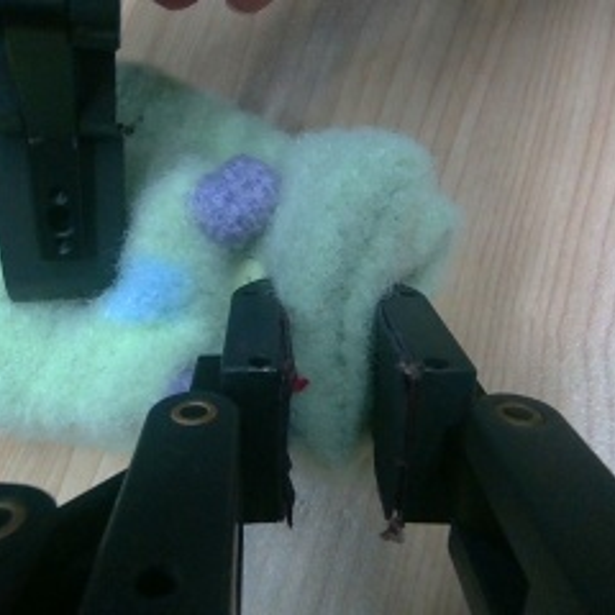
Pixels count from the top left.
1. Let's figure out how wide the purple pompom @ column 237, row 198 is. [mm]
15
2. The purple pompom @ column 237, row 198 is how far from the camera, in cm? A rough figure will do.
10
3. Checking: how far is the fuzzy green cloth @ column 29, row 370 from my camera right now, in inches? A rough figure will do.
4
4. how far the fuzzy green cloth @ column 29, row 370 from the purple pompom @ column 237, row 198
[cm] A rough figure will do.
5
